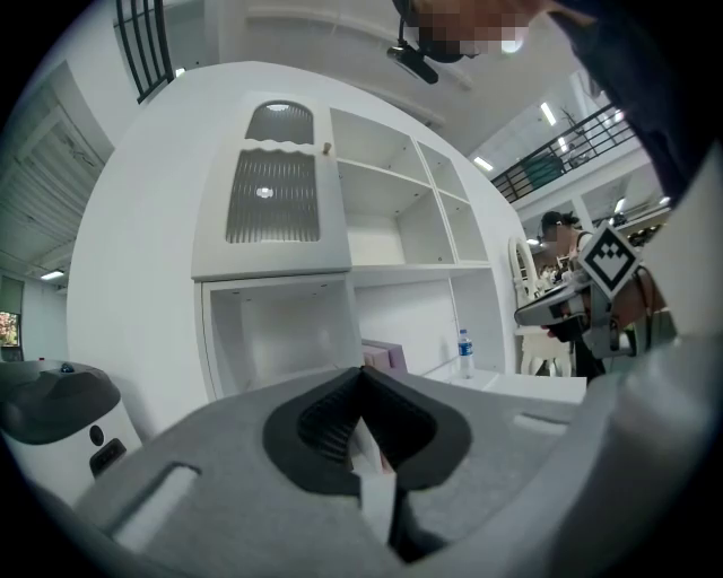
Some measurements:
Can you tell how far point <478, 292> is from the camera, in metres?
0.736 meters.
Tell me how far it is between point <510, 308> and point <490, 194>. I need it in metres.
1.256 meters.
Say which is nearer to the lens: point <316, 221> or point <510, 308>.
Point <316, 221>.
